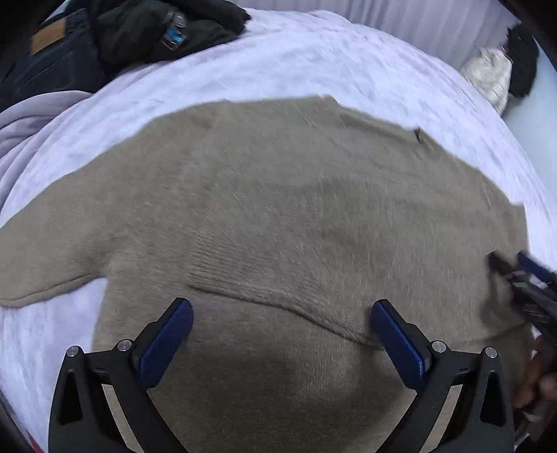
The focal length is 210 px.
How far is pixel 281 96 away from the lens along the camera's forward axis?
0.672ft

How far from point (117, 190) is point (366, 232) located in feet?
0.675

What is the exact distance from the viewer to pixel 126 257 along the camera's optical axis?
0.398ft

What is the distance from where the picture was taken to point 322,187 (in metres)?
0.157

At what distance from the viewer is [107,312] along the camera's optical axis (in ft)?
0.336

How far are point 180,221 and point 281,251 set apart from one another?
72 mm

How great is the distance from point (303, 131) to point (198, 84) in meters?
0.176

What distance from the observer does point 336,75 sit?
24.2 cm

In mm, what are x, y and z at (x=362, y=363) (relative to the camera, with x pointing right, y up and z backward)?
(48, -73, -104)

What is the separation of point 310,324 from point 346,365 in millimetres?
33

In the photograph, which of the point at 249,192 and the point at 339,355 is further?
the point at 249,192

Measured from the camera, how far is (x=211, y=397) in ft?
0.295

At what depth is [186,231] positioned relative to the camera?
0.134 m

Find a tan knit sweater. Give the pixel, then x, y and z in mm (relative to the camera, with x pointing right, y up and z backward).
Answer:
(278, 216), at (-1, 15, -144)

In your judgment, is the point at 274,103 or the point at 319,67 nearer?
the point at 274,103

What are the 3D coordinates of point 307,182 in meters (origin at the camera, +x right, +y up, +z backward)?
(0.020, 0.042, -0.158)

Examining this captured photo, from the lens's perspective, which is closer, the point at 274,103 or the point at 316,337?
the point at 316,337

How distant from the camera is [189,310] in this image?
0.340 ft
